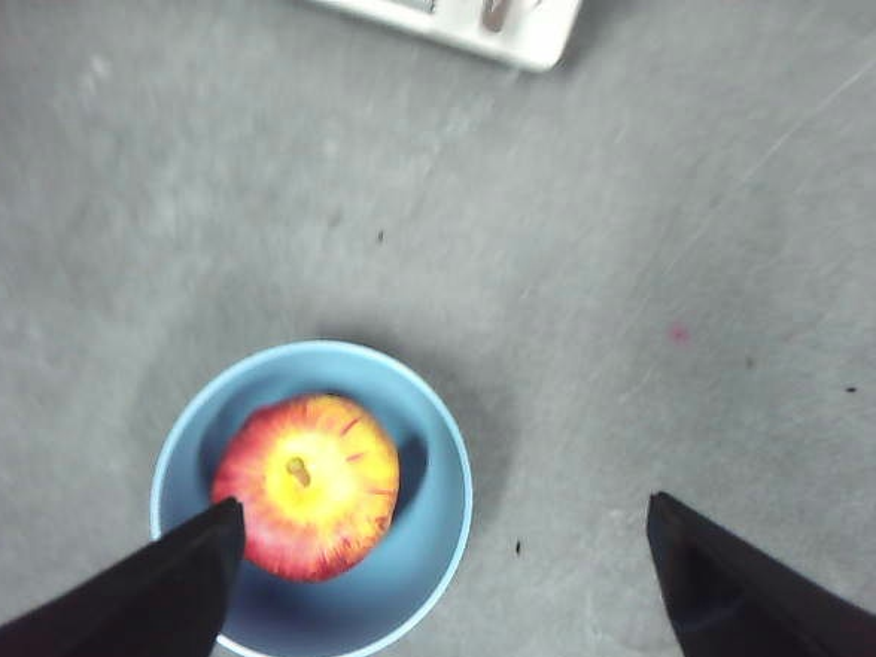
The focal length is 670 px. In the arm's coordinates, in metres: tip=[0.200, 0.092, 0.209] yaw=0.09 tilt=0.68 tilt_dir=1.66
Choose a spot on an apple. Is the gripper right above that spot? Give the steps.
Apple: at (310, 462)
Going straight down, the gripper lands at: (444, 543)
Offset right in the picture ≈ -0.050 m
Offset up in the picture ≈ 0.028 m
Picture right, in the arm's axes = (cos(yaw), sin(yaw)) = (cos(0.09), sin(0.09)) = (0.996, 0.090)
Picture up, in the arm's axes = (-sin(yaw), cos(yaw)) = (-0.090, 0.996)
Move = offset right * picture right + offset up * picture up = -0.050 * (0.996, 0.090) + 0.028 * (-0.090, 0.996) = (-0.052, 0.023) m
Goal = tip + move = (0.200, 0.092) + (-0.052, 0.023) = (0.148, 0.115) m
Length of the move = sqrt((-0.052)^2 + 0.023^2) = 0.057 m
Lined up (within 0.02 m)? 0.057 >= 0.02, so no
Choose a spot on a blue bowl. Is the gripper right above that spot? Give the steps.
Blue bowl: at (288, 624)
Going straight down, the gripper lands at: (444, 543)
Offset right in the picture ≈ -0.059 m
Offset up in the picture ≈ -0.030 m
Picture right, in the arm's axes = (cos(yaw), sin(yaw)) = (cos(0.09), sin(0.09)) = (0.996, 0.090)
Picture up, in the arm's axes = (-sin(yaw), cos(yaw)) = (-0.090, 0.996)
Move = offset right * picture right + offset up * picture up = -0.059 * (0.996, 0.090) + (-0.030) * (-0.090, 0.996) = (-0.056, -0.035) m
Goal = tip + move = (0.200, 0.092) + (-0.056, -0.035) = (0.144, 0.057) m
Length of the move = sqrt((-0.056)^2 + (-0.035)^2) = 0.066 m
Lined up (within 0.02 m)? 0.066 >= 0.02, so no
